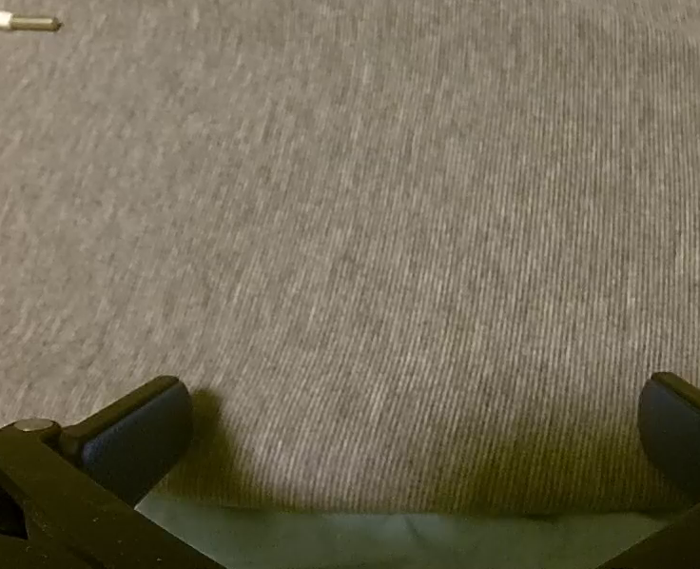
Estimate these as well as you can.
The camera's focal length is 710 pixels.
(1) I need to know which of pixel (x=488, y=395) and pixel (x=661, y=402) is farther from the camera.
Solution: Pixel (x=488, y=395)
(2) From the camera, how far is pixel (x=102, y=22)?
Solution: 8.4 inches
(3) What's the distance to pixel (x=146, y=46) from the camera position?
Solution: 8.0 inches
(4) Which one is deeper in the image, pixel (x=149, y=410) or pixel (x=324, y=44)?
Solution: Pixel (x=324, y=44)
